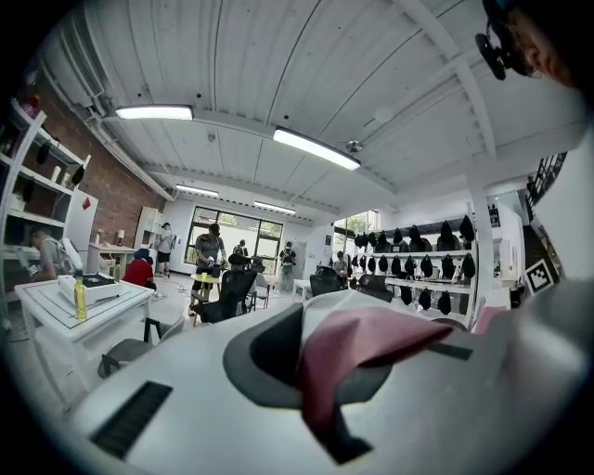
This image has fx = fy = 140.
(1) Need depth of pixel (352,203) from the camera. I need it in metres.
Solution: 3.77
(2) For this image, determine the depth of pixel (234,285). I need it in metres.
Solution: 1.35
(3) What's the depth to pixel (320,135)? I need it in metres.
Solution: 1.73
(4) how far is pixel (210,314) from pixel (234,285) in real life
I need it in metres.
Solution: 0.45
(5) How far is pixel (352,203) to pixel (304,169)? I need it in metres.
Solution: 1.86
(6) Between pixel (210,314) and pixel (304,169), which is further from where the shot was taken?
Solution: pixel (304,169)
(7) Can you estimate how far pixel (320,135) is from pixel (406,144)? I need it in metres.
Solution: 1.24
